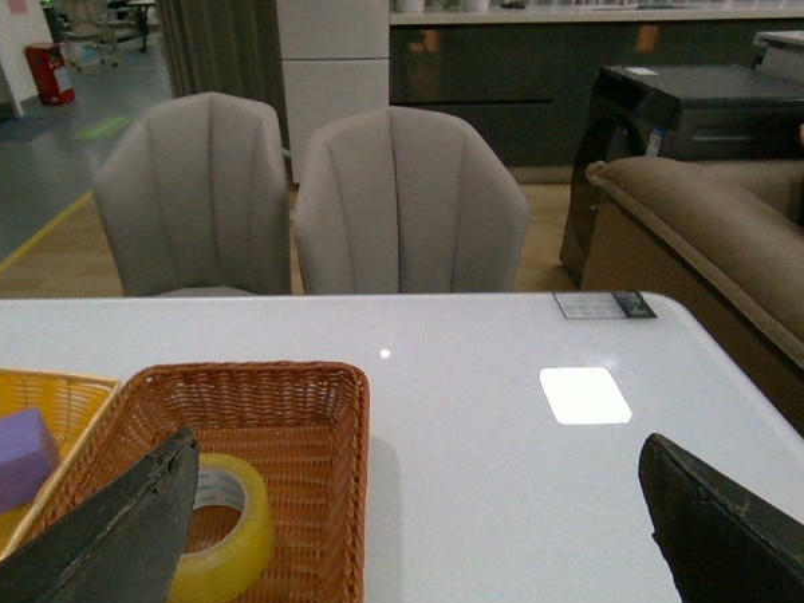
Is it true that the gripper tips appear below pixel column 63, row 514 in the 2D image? No.
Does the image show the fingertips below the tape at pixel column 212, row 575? No.
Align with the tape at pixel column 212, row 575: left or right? Left.
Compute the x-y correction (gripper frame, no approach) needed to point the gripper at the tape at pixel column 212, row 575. 123 millimetres to the left; 268 millimetres down.
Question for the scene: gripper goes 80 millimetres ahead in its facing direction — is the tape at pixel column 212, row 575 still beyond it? Yes.
